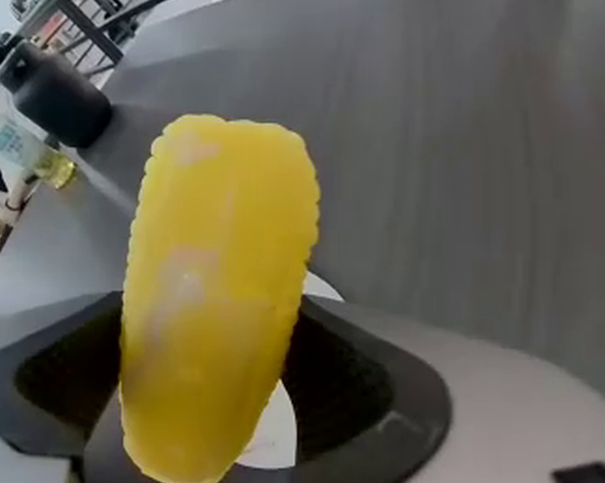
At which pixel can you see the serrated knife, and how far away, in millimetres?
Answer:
Serrated knife not found
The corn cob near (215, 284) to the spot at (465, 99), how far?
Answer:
Approximately 272 millimeters
